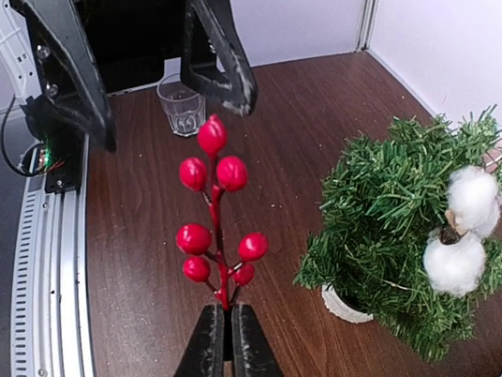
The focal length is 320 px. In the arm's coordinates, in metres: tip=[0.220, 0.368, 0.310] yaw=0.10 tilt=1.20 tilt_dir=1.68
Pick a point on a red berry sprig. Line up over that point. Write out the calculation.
Red berry sprig: at (228, 173)
Going straight down, the gripper lands: below the image
Offset right in the image ≈ 0.003 m
Offset up in the image ≈ 0.037 m
Image right, in the arm's axes = (cos(yaw), sin(yaw)) = (cos(0.10), sin(0.10)) = (0.995, 0.100)
Image up, in the arm's axes = (-sin(yaw), cos(yaw)) = (-0.100, 0.995)
Move = offset right × image right + offset up × image up = 0.003 × (0.995, 0.100) + 0.037 × (-0.100, 0.995) = (-0.001, 0.037) m
Target = tip + move = (0.220, 0.368) + (-0.001, 0.037) = (0.219, 0.405) m
Distance to move = √((-0.001)² + 0.037²) = 0.037 m
Lined up before moving (within 0.02 m)? 0.037 ≥ 0.02, so no
